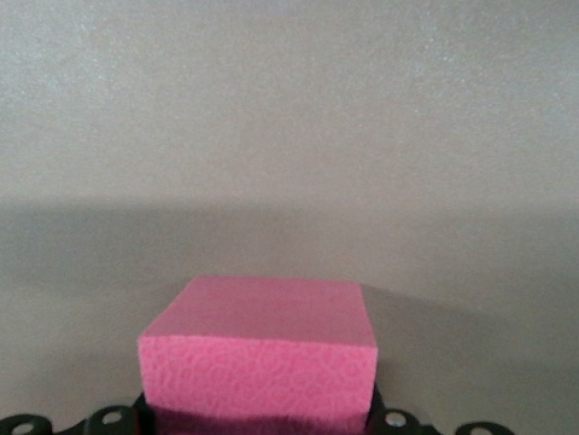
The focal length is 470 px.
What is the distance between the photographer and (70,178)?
17.0cm

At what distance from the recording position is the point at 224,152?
0.165 meters

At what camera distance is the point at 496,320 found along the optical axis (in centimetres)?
16.7

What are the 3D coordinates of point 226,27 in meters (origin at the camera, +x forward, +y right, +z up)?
(0.158, -0.021, 0.064)

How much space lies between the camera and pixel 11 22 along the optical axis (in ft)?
0.535

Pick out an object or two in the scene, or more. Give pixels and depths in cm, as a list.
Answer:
- deep pink-red block (259, 360): 11.4 cm

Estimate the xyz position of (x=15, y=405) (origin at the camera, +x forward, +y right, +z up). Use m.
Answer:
(0.185, -0.108, -0.074)

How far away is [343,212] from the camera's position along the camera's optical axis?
16.5cm

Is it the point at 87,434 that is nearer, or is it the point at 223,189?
the point at 87,434

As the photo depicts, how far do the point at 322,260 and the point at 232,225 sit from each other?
35mm

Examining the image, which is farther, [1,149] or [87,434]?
[1,149]

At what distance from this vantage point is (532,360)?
0.168m

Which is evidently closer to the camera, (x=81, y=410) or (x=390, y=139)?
(x=390, y=139)

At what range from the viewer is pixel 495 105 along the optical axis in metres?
0.156

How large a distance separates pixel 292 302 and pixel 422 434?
5.1cm

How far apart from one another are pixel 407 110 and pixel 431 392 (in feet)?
0.338

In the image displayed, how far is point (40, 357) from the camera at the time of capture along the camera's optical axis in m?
0.182

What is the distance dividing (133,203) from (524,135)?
13.9 centimetres
